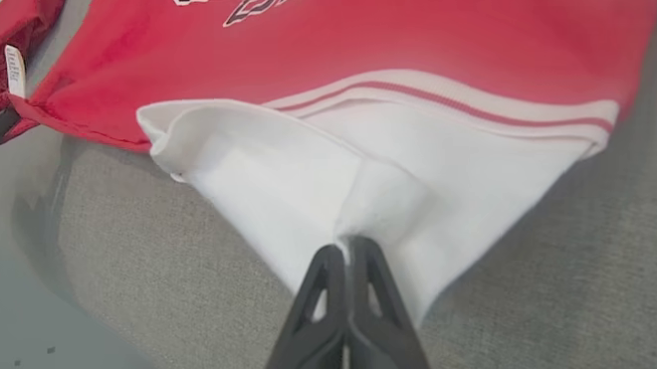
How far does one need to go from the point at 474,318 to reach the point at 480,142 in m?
0.059

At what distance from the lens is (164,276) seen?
268 millimetres

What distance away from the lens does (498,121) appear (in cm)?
14.9

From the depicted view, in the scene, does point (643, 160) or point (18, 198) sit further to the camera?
point (18, 198)

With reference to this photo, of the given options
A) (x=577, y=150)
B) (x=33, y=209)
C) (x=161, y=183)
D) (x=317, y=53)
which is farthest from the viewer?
(x=33, y=209)

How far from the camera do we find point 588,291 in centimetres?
14.3

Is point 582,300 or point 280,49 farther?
point 280,49

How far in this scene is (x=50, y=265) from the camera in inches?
14.48

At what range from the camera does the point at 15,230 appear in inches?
16.69

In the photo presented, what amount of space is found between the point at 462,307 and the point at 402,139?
61mm

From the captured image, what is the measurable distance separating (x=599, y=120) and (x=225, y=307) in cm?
17.6

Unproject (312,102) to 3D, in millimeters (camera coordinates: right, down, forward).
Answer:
(-6, -32, 191)

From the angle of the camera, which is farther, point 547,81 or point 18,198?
point 18,198

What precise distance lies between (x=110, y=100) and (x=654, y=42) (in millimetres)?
298

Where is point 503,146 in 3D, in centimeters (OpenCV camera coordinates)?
(5.3, -1.2, 14.5)

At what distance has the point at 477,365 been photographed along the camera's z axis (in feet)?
0.517

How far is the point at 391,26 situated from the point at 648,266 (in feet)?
0.397

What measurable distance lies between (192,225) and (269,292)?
0.066 metres

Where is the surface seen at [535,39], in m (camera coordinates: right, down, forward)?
(0.067, -0.047, 0.154)

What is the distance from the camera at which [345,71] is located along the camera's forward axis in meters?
0.193

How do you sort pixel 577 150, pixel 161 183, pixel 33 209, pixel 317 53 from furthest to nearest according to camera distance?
pixel 33 209 → pixel 161 183 → pixel 317 53 → pixel 577 150

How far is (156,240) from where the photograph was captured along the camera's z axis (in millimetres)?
277

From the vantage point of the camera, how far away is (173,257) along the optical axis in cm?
26.4
